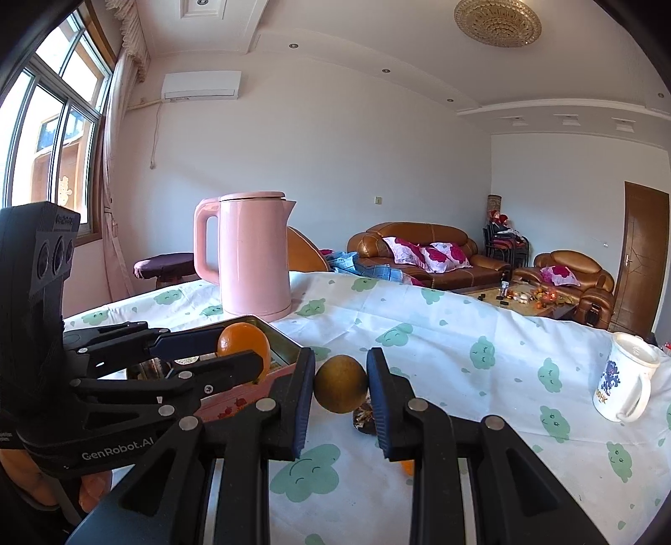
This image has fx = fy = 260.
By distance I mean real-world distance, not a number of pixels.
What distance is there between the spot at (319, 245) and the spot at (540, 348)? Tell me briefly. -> ~2.61 m
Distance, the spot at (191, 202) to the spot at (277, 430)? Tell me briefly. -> Straight line: 2.60 m.
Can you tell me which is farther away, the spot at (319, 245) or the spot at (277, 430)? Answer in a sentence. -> The spot at (319, 245) is deeper.
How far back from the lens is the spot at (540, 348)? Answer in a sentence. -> That's 0.30 m.
